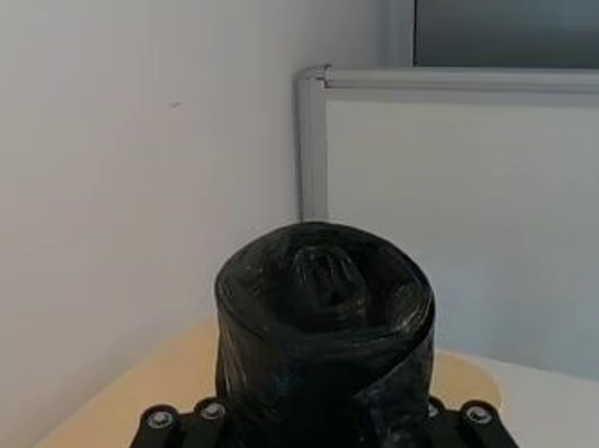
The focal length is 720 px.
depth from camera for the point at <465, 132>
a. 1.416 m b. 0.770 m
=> b
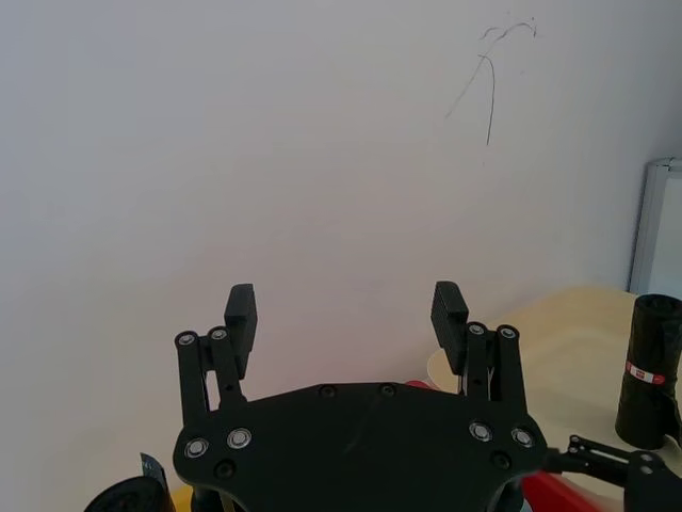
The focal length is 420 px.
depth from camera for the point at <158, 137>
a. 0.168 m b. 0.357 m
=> b
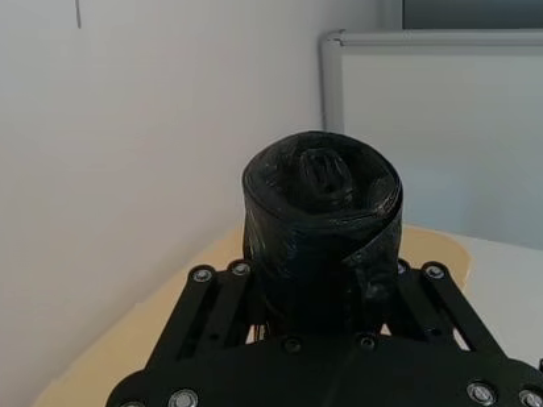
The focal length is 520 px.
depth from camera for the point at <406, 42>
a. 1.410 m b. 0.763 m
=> b
